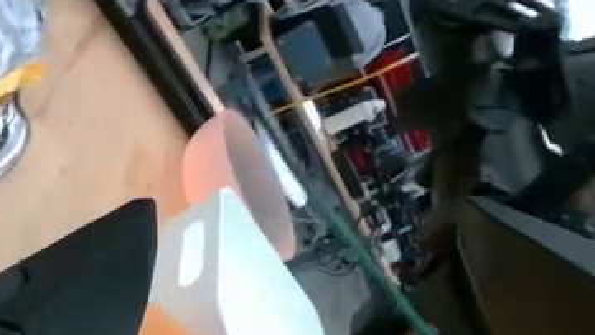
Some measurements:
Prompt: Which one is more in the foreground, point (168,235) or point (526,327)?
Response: point (526,327)

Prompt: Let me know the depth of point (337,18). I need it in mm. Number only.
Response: 2202

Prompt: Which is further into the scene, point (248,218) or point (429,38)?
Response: point (248,218)

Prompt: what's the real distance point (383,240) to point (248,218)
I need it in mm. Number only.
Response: 2631

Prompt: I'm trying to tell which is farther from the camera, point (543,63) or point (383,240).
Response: point (383,240)

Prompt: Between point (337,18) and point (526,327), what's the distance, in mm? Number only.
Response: 2212

